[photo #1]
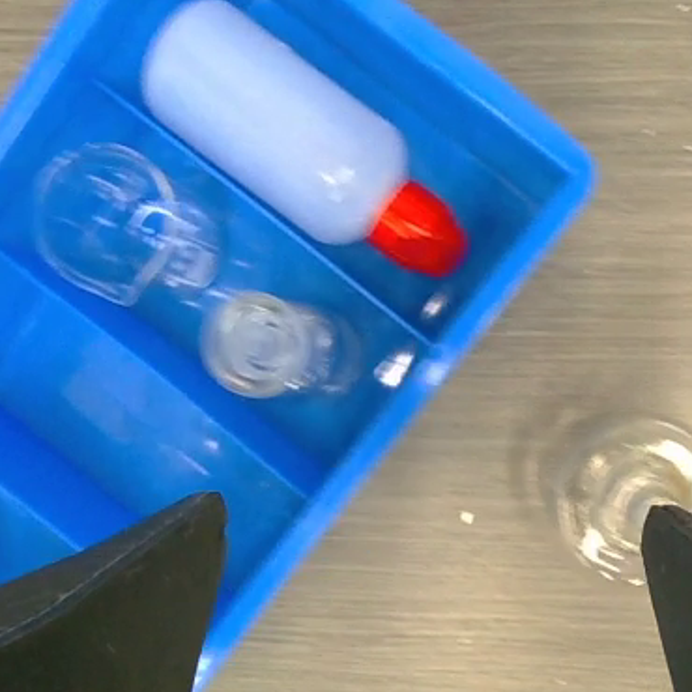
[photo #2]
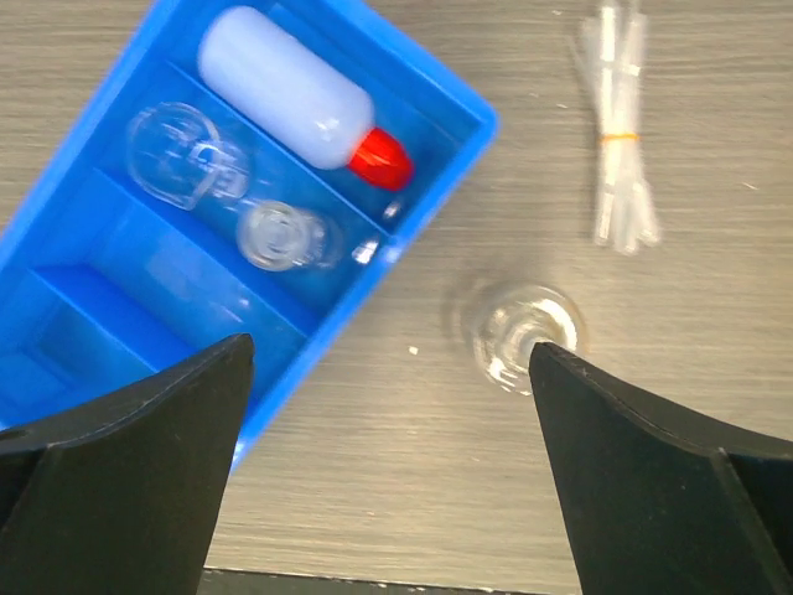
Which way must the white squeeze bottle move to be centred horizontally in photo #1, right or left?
right
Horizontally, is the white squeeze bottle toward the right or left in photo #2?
left
